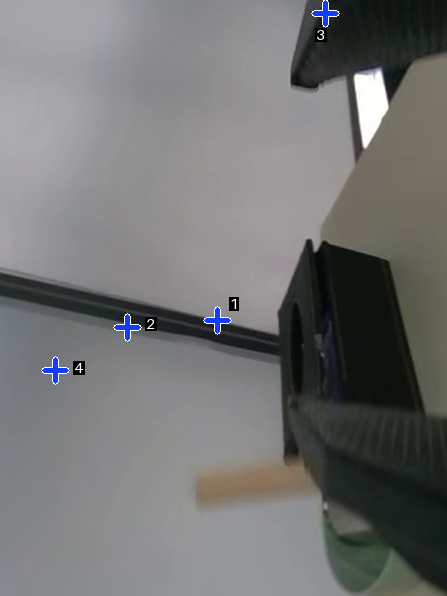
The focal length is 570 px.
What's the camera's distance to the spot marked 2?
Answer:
92.2 cm
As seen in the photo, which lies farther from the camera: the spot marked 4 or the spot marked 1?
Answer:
the spot marked 1
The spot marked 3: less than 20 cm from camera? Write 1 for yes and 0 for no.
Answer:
1
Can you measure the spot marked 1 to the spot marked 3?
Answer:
92.4 cm
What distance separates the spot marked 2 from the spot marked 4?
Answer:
13.3 cm
